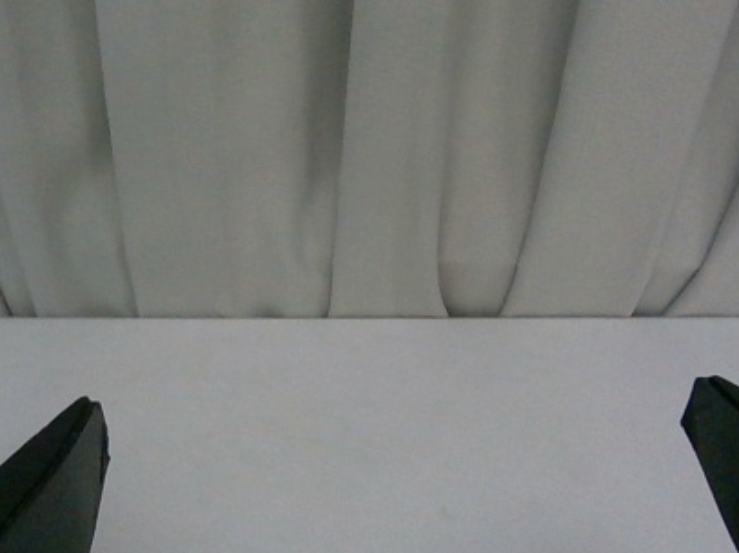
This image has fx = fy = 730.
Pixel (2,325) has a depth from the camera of 50.4 centimeters.
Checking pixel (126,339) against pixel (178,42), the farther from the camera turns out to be pixel (126,339).
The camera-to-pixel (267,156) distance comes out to 43.4 centimeters.
